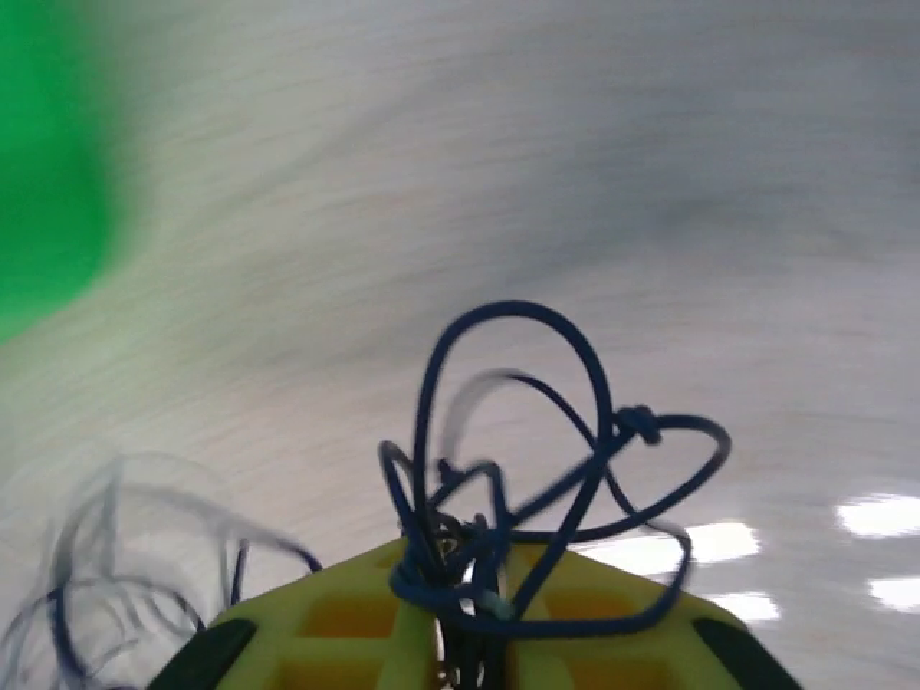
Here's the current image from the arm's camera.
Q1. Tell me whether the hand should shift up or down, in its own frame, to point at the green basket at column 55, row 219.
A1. up

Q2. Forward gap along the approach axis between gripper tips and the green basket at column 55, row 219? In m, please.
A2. approximately 0.113 m

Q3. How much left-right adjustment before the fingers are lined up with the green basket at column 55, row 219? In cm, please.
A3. left: 13.4 cm

